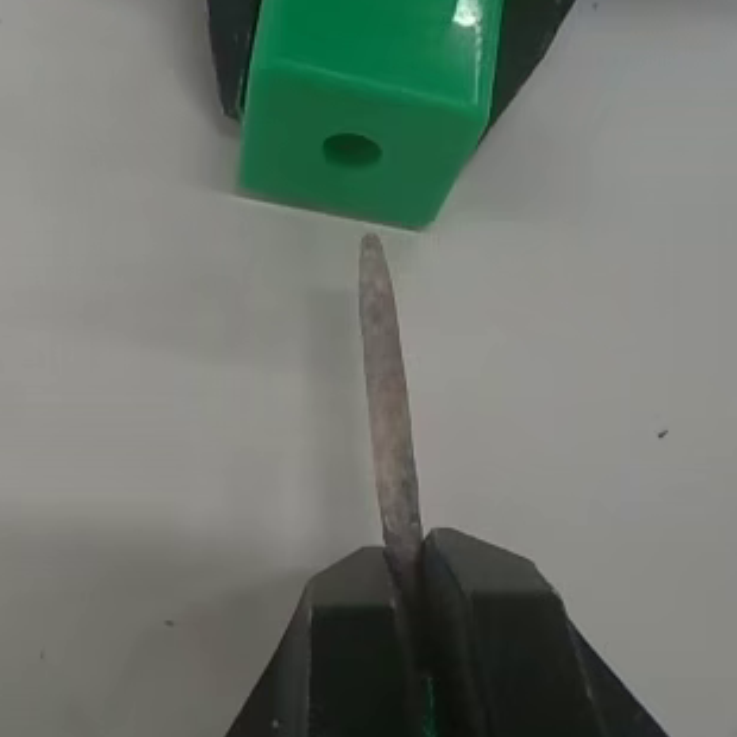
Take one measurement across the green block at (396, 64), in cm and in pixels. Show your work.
True size ≈ 2.7 cm
Edges: (255, 48), (493, 76)
Apparent size = √((493 - 255)² + (76 - 48)²) = 240 px
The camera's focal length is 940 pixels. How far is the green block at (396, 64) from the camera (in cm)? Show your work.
Depth = focal length × true size / apparent size = 940 × 2.7 / 240 = 10.6 cm
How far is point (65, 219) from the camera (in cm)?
12.6
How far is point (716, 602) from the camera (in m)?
0.127
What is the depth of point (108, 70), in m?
0.133
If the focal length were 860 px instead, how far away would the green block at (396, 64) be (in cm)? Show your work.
Depth = focal length × true size / apparent size = 860 × 2.7 / 240 = 9.7 cm
